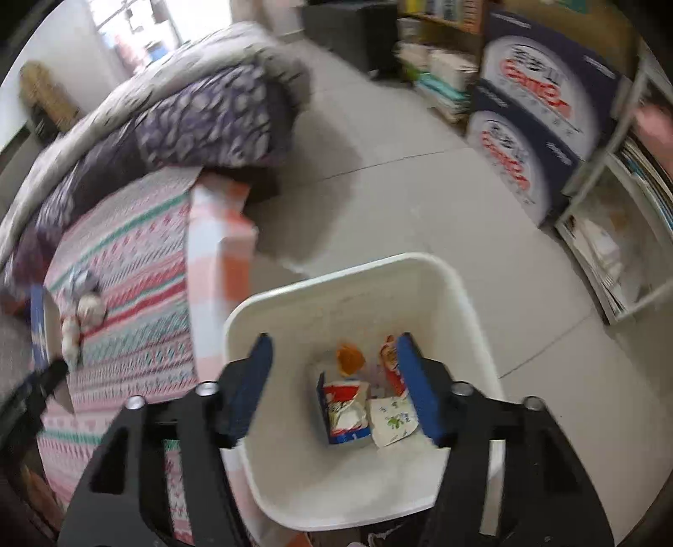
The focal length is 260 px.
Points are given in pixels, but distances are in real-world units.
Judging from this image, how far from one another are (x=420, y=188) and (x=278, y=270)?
1.386 feet

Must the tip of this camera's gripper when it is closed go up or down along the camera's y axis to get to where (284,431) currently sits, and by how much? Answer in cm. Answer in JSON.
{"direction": "down", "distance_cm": 15.2}

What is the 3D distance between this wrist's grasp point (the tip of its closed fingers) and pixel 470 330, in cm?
13.3

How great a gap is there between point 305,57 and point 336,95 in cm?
80.1

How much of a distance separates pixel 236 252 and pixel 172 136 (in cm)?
33.1

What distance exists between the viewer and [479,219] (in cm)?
55.3

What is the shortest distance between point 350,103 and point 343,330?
910mm

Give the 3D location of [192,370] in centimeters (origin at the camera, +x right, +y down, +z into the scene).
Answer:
(-13.9, 9.2, 21.1)

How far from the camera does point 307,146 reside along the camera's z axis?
74.6 centimetres

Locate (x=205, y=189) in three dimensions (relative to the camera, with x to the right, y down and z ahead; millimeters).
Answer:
(-209, -135, 359)

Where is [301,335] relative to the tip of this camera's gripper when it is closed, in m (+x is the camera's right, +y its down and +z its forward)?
(-0.041, 0.031, 0.155)

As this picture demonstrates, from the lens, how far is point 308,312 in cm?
25.7

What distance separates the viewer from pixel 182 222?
0.988 feet

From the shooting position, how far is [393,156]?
677 millimetres

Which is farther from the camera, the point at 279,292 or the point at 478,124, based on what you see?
the point at 478,124

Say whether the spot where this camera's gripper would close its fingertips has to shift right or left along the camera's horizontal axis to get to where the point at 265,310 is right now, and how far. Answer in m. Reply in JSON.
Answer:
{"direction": "left", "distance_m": 0.068}

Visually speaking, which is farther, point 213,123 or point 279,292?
point 213,123

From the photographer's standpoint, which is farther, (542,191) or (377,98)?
(377,98)

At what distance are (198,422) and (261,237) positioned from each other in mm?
586

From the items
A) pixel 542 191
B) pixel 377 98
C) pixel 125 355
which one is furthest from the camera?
pixel 377 98

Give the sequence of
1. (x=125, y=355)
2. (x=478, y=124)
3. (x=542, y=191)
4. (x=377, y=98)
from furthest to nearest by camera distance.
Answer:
1. (x=377, y=98)
2. (x=478, y=124)
3. (x=542, y=191)
4. (x=125, y=355)

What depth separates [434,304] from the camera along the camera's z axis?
0.847ft

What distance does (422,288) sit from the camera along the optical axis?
25.4 cm

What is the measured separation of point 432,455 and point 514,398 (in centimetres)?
21.1

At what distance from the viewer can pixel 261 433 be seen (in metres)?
0.210

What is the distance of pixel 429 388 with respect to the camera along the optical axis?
0.075 metres

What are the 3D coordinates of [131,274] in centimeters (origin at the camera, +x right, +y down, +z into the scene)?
(-28.1, -0.1, 27.4)
